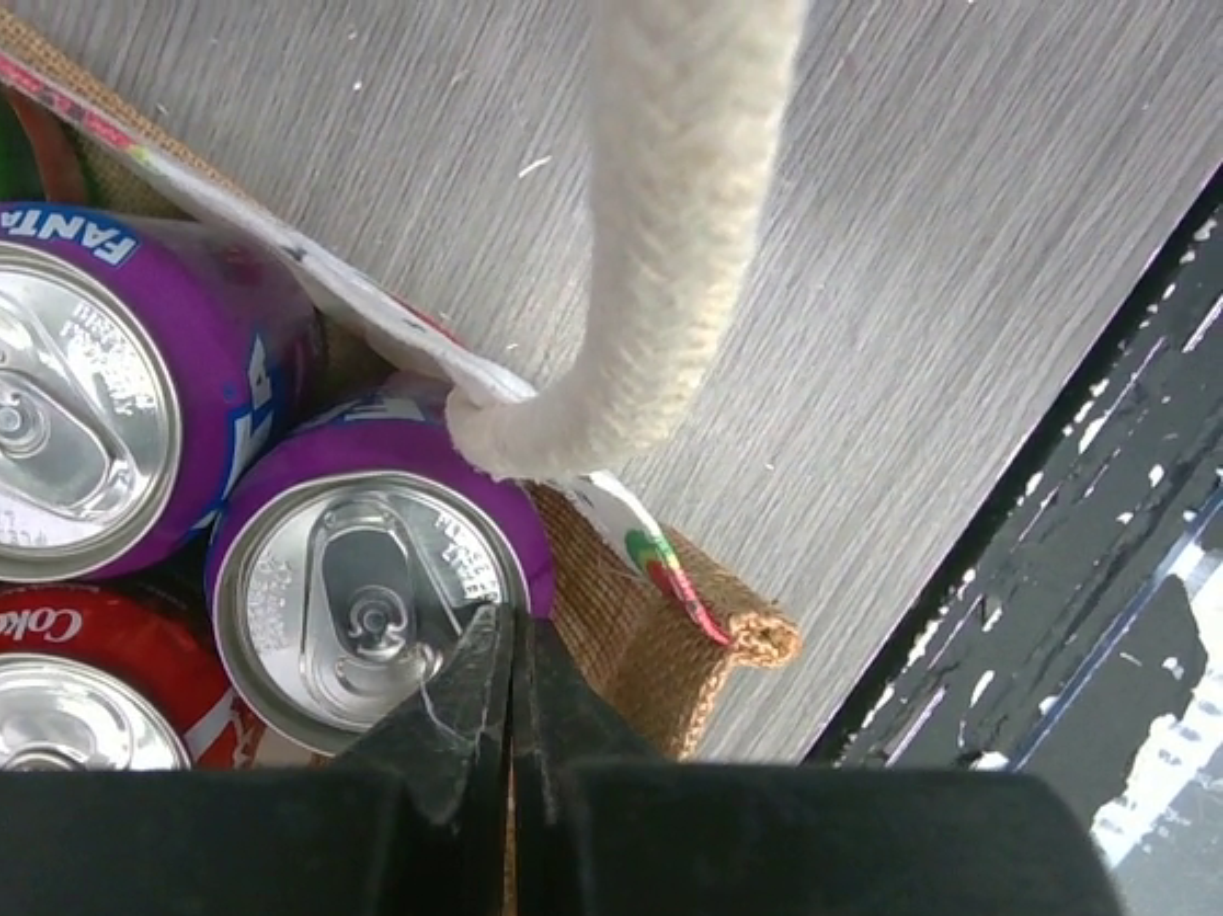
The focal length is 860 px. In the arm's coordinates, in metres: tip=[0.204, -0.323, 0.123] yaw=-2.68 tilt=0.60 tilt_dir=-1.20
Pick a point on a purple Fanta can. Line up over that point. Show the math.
Purple Fanta can: at (55, 382)
Where the gripper would land: (489, 478)
Offset right in the picture ≈ -0.072 m
Offset up in the picture ≈ 0.042 m
Picture right, in the arm's axes = (cos(yaw), sin(yaw)) = (cos(-2.68), sin(-2.68)) = (-0.895, -0.445)
Picture up, in the arm's axes = (-sin(yaw), cos(yaw)) = (0.445, -0.895)
Move = offset right × picture right + offset up × picture up = -0.072 × (-0.895, -0.445) + 0.042 × (0.445, -0.895) = (0.083, -0.006) m
Goal = tip + move = (0.204, -0.323) + (0.083, -0.006) = (0.287, -0.329) m
Distance to move = √(0.083² + (-0.006)²) = 0.083 m
Lined up to begin with (within 0.02 m)? 0.083 ≥ 0.02, so no
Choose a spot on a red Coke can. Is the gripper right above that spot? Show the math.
Red Coke can: at (51, 678)
Where the gripper would land: (489, 478)
Offset right in the picture ≈ -0.079 m
Offset up in the picture ≈ -0.008 m
Picture right, in the arm's axes = (cos(yaw), sin(yaw)) = (cos(-2.68), sin(-2.68)) = (-0.895, -0.445)
Picture up, in the arm's axes = (-sin(yaw), cos(yaw)) = (0.445, -0.895)
Move = offset right × picture right + offset up × picture up = -0.079 × (-0.895, -0.445) + (-0.008) × (0.445, -0.895) = (0.067, 0.042) m
Goal = tip + move = (0.204, -0.323) + (0.067, 0.042) = (0.271, -0.281) m
Distance to move = √(0.067² + 0.042²) = 0.079 m
Lined up (within 0.02 m)? 0.079 ≥ 0.02, so no
